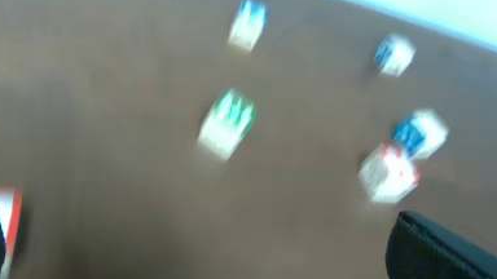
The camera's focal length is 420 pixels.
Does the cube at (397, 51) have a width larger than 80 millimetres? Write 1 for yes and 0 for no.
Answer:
0
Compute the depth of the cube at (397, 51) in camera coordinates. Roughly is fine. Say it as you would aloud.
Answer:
five hundred twenty-two millimetres
